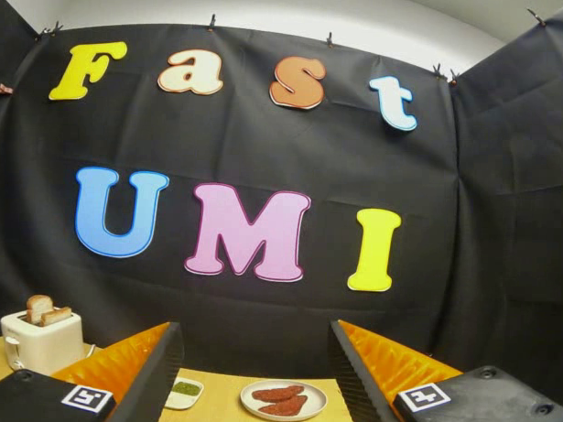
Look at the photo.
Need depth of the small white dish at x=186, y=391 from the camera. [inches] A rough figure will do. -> 21
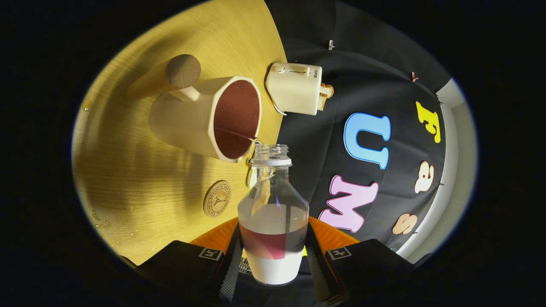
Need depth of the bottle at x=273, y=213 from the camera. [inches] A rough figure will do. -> 4
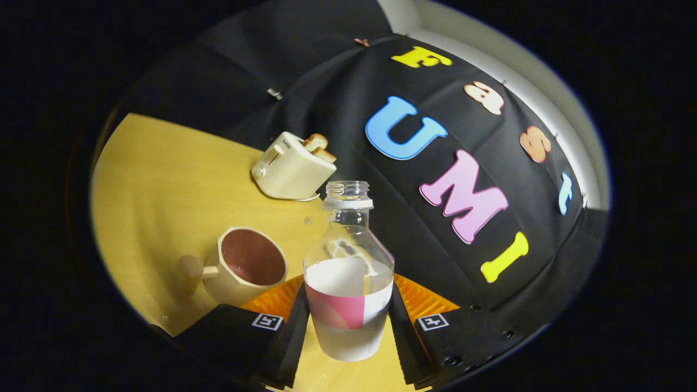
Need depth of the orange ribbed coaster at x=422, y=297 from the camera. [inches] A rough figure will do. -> 4
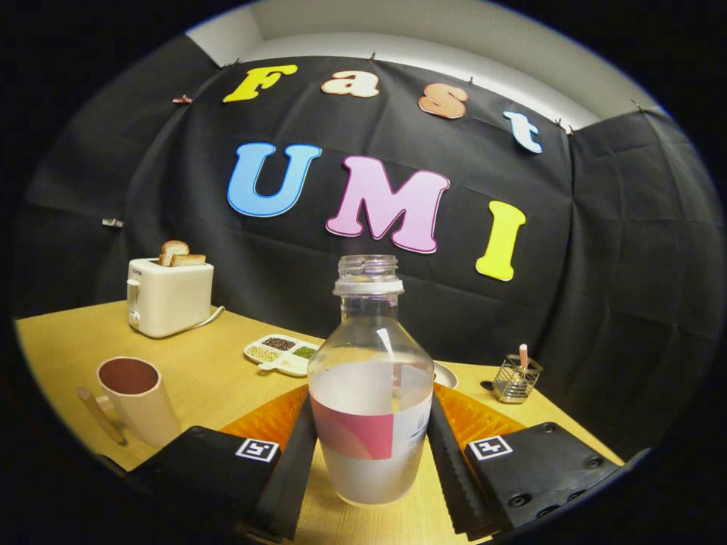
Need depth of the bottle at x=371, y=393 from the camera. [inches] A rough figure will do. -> 4
